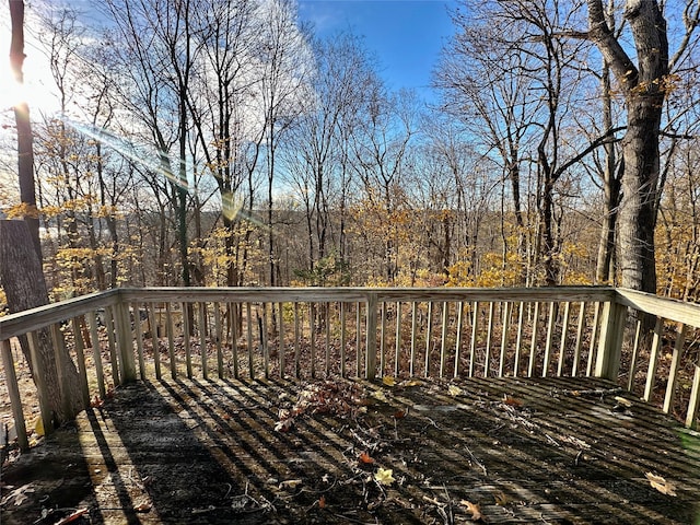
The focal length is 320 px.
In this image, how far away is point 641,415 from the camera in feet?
8.25

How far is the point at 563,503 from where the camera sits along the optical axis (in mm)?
1667

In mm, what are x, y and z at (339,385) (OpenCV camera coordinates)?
(-95, 1130, 2916)

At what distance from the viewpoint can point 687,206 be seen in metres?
6.57

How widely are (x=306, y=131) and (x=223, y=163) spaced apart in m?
4.49

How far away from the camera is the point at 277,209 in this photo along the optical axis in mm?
13523

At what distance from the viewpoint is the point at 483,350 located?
6.80 meters

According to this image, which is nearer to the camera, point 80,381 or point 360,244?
point 80,381

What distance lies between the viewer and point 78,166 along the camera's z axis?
9766 mm

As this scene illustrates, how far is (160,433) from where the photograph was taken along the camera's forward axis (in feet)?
7.34

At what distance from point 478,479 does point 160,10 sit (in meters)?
11.1

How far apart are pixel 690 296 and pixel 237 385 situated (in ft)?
24.9

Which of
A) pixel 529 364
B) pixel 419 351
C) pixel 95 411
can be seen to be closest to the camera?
pixel 95 411

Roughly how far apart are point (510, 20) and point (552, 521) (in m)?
6.42

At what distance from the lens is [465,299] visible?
298cm

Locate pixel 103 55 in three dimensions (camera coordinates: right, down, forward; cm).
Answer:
(-676, -568, 870)

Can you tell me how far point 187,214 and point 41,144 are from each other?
11.9ft

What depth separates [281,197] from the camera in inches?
532

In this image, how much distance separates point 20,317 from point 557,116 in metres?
9.32

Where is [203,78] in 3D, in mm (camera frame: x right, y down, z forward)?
(-4328, -5463, 9414)

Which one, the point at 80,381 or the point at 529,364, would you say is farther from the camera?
the point at 529,364

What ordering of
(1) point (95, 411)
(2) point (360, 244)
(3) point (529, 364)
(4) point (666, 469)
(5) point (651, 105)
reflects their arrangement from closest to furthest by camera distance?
(4) point (666, 469)
(1) point (95, 411)
(3) point (529, 364)
(5) point (651, 105)
(2) point (360, 244)

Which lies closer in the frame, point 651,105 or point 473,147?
point 651,105
